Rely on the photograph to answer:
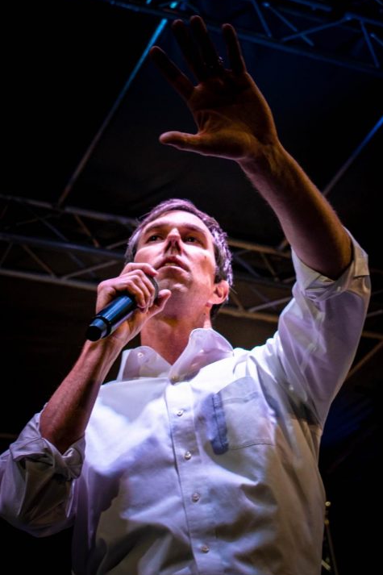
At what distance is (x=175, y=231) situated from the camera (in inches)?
83.3

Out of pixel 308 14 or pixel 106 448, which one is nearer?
pixel 106 448

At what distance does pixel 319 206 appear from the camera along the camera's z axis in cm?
142

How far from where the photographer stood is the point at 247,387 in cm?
157

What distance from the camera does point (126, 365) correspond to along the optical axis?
5.98 feet

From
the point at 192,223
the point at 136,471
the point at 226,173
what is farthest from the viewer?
the point at 226,173

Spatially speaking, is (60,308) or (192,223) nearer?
(192,223)

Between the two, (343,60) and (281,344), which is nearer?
(281,344)

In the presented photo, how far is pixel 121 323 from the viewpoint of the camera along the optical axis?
1526 mm

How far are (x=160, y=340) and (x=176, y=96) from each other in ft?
8.01

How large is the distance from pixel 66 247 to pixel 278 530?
3588mm

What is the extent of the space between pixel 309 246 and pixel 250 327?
408 centimetres

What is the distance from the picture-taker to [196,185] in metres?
4.50

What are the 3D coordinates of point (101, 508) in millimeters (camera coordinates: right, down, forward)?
(-211, 521, 1411)

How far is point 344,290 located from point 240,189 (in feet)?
10.3

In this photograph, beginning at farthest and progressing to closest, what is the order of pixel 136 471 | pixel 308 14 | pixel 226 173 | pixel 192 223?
pixel 226 173
pixel 308 14
pixel 192 223
pixel 136 471

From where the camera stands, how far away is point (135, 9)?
3425 mm

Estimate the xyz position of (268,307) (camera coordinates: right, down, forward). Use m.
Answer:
(0.67, 0.18, 5.24)

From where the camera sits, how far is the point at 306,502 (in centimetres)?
139

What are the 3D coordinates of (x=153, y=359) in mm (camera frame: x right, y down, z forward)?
(-113, 214, 1798)

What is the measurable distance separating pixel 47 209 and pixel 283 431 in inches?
138

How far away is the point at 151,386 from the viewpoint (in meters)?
1.68

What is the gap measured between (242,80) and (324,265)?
0.49 metres
